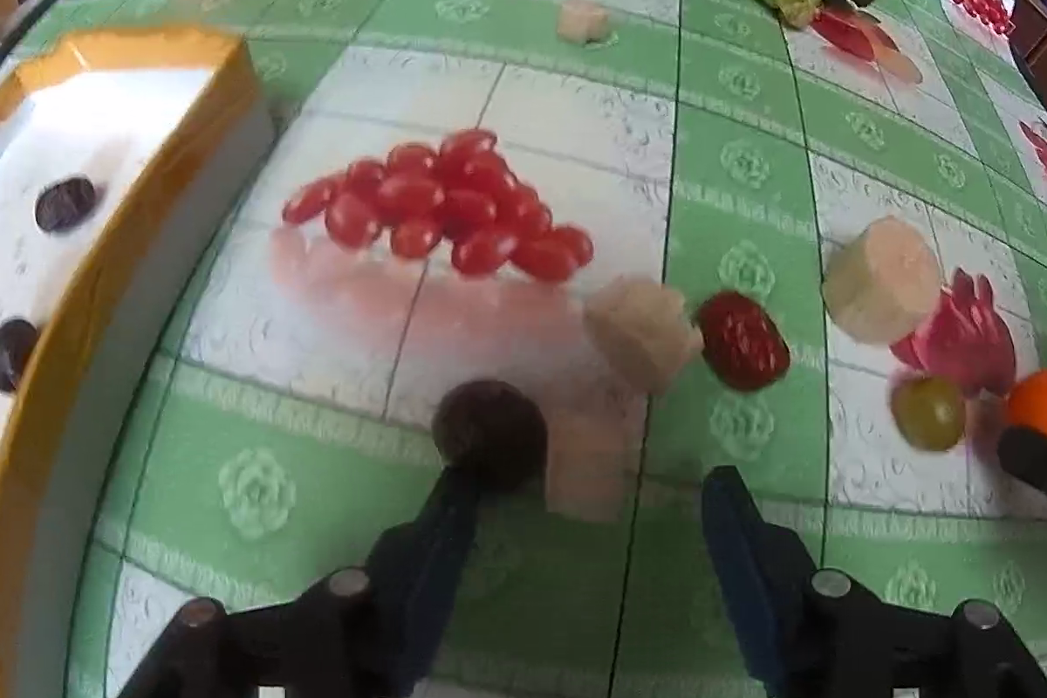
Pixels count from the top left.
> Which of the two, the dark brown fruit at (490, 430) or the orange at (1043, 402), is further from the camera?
the orange
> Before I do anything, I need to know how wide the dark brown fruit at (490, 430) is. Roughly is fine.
0.03m
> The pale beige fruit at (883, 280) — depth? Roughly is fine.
0.14m
